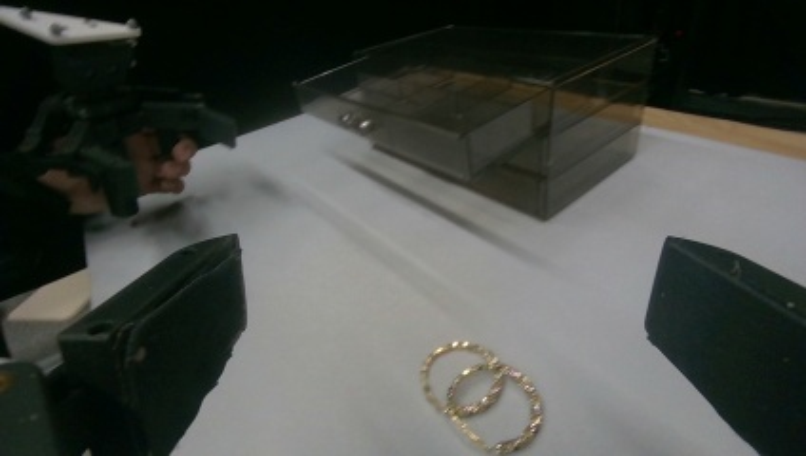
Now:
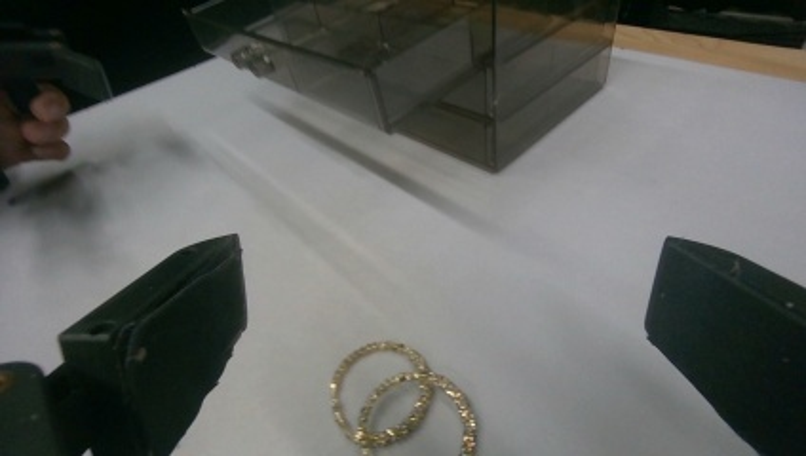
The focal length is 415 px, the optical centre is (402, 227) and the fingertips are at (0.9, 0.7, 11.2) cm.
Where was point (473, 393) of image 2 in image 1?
[536, 383]
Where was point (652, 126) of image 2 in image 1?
[677, 190]
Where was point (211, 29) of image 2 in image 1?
[312, 96]
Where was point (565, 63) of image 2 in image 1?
[602, 137]
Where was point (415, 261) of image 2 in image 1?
[481, 284]
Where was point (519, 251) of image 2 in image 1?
[569, 281]
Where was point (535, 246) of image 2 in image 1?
[581, 278]
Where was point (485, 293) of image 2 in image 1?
[542, 311]
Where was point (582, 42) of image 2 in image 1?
[617, 121]
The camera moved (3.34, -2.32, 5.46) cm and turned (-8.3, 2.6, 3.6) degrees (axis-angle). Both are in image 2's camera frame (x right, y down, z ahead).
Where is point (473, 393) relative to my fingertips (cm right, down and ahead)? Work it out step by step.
Match in image 1: (536, 383)
Lens distortion: small
Corrected for the turn = (536, 383) rotated by (8.3, -2.6, -3.6) degrees = (518, 308)
Shift in y = 308 - 393 = -85 px
Pixels from centre = 308 - 227 = 81 px
Depth = (focal length × move down - pixels from centre × move ahead) / shift = (415 × (-2.32) - 81 × 5.46) / (-85) = (-962.8 - 442.26) / (-85) = -1405.06 / (-85) = 16.5 cm
Right of the camera = (x - centre x) × depth / focal length = (473 - 402) × 16.5 / 415 = 2.8 cm
Down from the camera = (y - centre y) × depth / focal length = (393 - 227) × 16.5 / 415 = 6.6 cm
Offset = (right, down, depth) - fingertips = (2.8, 6.6, 16.5) - (0.9, 0.7, 11.2) = (1.9, 5.9, 5.3) cm
Would the fingertips close on that exact spot? no
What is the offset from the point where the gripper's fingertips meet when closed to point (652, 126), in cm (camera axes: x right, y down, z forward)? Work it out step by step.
Match in image 1: (677, 190)
Lens distortion: small
Corrected for the turn = (677, 190) rotated by (8.3, -2.6, -3.6) degrees = (653, 113)
Shift in y = 113 - 126 = -13 px
Pixels from centre = 113 - 227 = -114 px
Depth = (focal length × move down - pixels from centre × move ahead) / shift = (415 × (-2.32) - (-114) × 5.46) / (-13) = (-962.8 - (-622.44)) / (-13) = -340.36 / (-13) = 26.2 cm
Right of the camera ≈ 16.0 cm
Down from the camera ≈ -6.5 cm
Offset = (right, down, depth) - fingertips = (16.0, -6.5, 26.2) - (0.9, 0.7, 11.2) = (15.1, -7.2, 15.0) cm
Would the fingertips close on that exact spot? no
